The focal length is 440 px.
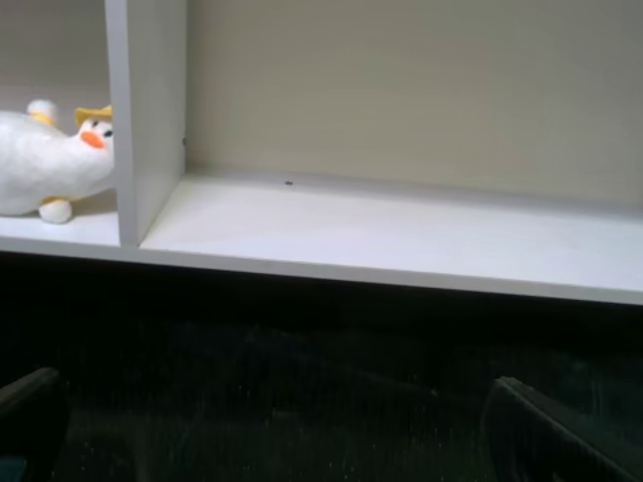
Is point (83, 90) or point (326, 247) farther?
point (83, 90)

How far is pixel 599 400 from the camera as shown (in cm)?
36.6

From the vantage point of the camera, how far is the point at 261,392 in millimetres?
315

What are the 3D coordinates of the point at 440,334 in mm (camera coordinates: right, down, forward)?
(107, 86, 414)

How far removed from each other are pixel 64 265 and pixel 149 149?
0.690 feet

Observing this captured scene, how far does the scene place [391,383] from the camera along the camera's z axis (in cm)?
34.7

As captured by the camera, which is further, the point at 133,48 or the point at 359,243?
the point at 359,243

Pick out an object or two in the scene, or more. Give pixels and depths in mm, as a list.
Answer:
- shelf (387, 234): 374 mm

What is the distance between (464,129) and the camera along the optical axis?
1.578 ft

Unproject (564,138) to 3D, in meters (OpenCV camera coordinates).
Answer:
(0.258, -0.109, 0.496)

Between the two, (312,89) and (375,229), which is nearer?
(375,229)

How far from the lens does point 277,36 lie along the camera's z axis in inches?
16.60

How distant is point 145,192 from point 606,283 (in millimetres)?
350

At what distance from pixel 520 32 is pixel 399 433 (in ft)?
1.26

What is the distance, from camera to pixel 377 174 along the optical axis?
1.629 feet

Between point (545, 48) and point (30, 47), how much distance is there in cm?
48.9

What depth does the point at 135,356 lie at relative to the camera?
326 millimetres

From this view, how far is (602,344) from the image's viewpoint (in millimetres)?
437
